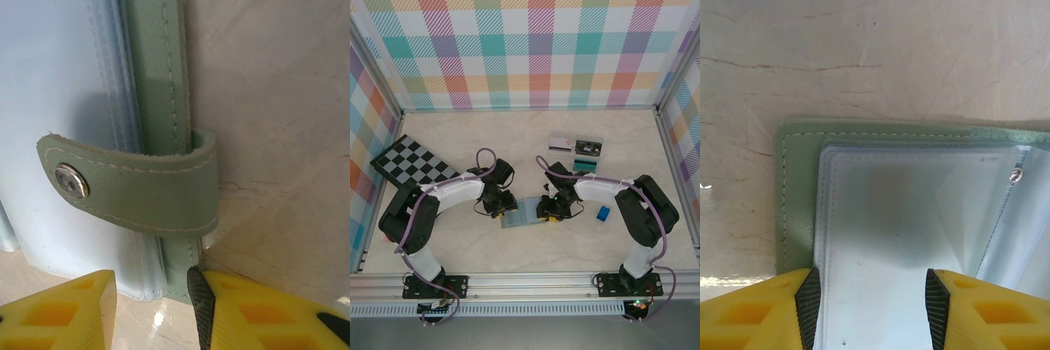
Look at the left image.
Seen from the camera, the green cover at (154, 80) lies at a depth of 58 millimeters.
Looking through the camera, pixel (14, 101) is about 76 millimeters away.
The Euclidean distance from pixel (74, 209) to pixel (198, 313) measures 50 millimeters.
